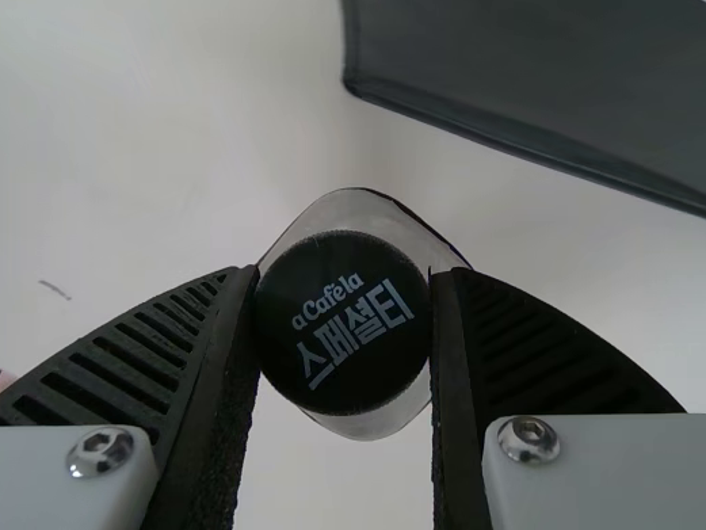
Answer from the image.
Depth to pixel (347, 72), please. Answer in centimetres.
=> Roughly 33.0 centimetres from the viewpoint.
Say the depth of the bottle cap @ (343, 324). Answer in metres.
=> Looks like 0.109 metres.
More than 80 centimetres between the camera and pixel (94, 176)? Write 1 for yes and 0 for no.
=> 0
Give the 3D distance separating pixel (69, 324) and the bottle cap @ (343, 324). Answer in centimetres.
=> Estimated: 28.0 centimetres.
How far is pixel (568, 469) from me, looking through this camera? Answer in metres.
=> That's 0.059 metres.
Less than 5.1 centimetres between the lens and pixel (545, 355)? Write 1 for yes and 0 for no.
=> 0
